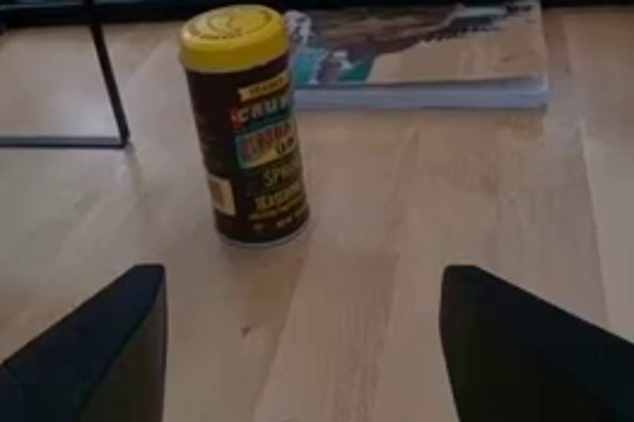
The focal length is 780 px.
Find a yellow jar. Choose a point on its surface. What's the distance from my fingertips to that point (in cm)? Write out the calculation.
Where the fingertips would meet: at (307, 307), depth ≈ 11.0 cm
Yellow jar: at (247, 124), depth ≈ 35.5 cm
Ahead = object depth - fingertip depth = 35.5 - 11.0 = 24.5 cm
Right of the fingertips ≈ -0.5 cm
Down from the fingertips ≈ -4.0 cm
Straight-line distance = √(ahead² + right² + down²) = √(24.5² + (-0.5)² + (-4.0)²) = 24.8 cm
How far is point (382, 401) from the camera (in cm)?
29.5
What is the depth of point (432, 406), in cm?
29.0
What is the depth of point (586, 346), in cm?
7.9
